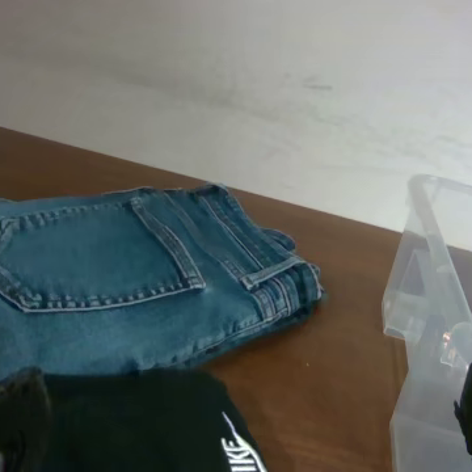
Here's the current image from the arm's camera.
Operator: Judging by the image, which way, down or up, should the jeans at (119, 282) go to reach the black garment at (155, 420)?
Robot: down
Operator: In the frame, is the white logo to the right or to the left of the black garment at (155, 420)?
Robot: right
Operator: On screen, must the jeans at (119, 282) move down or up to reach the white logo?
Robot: down
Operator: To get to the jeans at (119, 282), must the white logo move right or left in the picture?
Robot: left
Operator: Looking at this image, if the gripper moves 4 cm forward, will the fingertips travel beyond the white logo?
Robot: No.
